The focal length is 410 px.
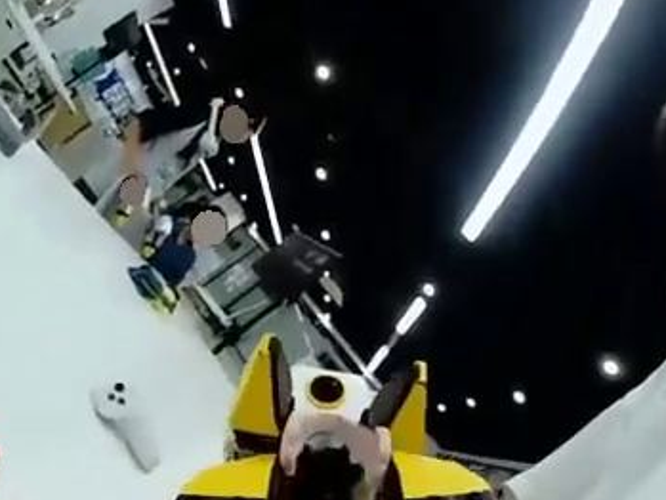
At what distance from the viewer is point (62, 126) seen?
11.116ft

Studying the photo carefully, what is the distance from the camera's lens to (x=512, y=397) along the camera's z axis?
4.065 m

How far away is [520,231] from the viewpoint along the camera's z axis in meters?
2.825

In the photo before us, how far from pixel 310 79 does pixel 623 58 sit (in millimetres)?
2995

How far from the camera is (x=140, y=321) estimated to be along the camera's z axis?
954 mm

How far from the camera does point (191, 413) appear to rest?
2.702ft

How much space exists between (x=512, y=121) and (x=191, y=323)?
2.187 metres

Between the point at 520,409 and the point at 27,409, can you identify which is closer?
the point at 27,409

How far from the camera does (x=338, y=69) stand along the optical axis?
3375mm

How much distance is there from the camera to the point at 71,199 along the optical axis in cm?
98.6

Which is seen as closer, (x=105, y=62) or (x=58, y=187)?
(x=58, y=187)

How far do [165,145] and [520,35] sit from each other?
74.60 inches

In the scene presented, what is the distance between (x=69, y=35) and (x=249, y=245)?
3936mm

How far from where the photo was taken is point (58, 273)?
0.591 m

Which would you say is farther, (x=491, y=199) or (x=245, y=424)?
(x=491, y=199)

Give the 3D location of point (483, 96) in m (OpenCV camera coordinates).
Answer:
(0.969, -0.993, 2.342)

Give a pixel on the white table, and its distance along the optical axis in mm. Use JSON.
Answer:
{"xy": [48, 292], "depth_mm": 507}

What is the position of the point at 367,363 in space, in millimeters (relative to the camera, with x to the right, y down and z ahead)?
(515, 1684, 5833)
